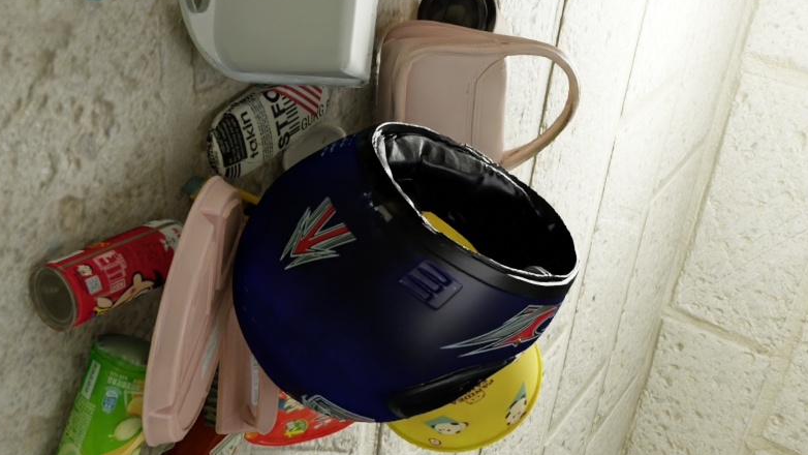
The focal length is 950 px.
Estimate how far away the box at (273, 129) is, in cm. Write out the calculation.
Endpoints: (214, 172), (323, 86)
True span ≈ 12.8 cm
Span in pixels = sqrt((323 - 214)^2 + (172 - 86)^2) = 139 px
Depth = focal length * true span / span in pixels = 950 * 12.8 / 139 = 87.5 cm
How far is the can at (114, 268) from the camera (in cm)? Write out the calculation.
Endpoints: (29, 294), (179, 235)
True span ≈ 13.0 cm
Span in pixels = sqrt((179 - 29)^2 + (294 - 235)^2) = 161 px
Depth = focal length * true span / span in pixels = 950 * 13.0 / 161 = 76.7 cm
